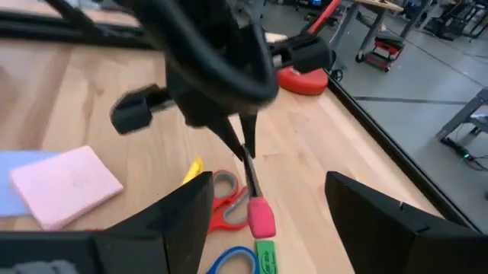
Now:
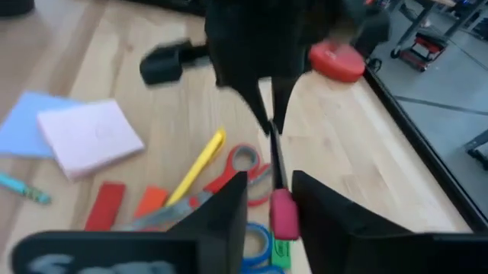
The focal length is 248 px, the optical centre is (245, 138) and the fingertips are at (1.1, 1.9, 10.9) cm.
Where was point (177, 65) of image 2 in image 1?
[146, 110]
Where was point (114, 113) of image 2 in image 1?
[89, 159]
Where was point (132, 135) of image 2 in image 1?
[109, 178]
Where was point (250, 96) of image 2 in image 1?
[219, 128]
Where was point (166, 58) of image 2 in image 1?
[135, 105]
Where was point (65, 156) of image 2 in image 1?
[40, 210]
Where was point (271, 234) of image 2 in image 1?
[256, 254]
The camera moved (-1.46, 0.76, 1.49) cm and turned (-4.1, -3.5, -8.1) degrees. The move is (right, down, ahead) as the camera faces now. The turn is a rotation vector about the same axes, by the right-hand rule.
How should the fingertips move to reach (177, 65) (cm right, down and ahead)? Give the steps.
In image 1: (146, 110)
Lens distortion: small
With the camera's turn undone = (146, 110) rotated by (4.1, 3.5, 8.1) degrees = (168, 80)
Disparity in y = 80 - 65 = 15 px
Pixels from centre = 80 - 138 = -58 px
Depth = (focal length · move down - pixels from centre · move ahead) / disparity = (248 · 0.76 - (-58) · 1.49) / 15 = (188.48 - (-86.42)) / 15 = 274.9 / 15 = 18.3 cm
Right of the camera = (x - centre x) · depth / focal length = (177 - 245) · 18.3 / 248 = -5.0 cm
Down from the camera = (y - centre y) · depth / focal length = (65 - 138) · 18.3 / 248 = -5.4 cm
From the fingertips = (right, down, depth) - fingertips = (-5.0, -5.4, 18.3) - (1.1, 1.9, 10.9) = (-6.1, -7.3, 7.4) cm
Between the fingers? no
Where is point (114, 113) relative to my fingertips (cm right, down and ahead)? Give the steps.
In image 1: (89, 159)
Lens distortion: small
With the camera's turn undone = (89, 159) rotated by (4.1, 3.5, 8.1) degrees = (109, 121)
Disparity in y = 121 - 113 = 8 px, too small to triangulate
Estimated depth ≈ 27.8 cm
Right of the camera = (x - centre x) · depth / focal length = (114 - 245) · 27.8 / 248 = -14.7 cm
Down from the camera = (y - centre y) · depth / focal length = (113 - 138) · 27.8 / 248 = -2.8 cm
From the fingertips = (right, down, depth) - fingertips = (-14.7, -2.8, 27.8) - (1.1, 1.9, 10.9) = (-15.8, -4.7, 16.9) cm
Between the fingers? no
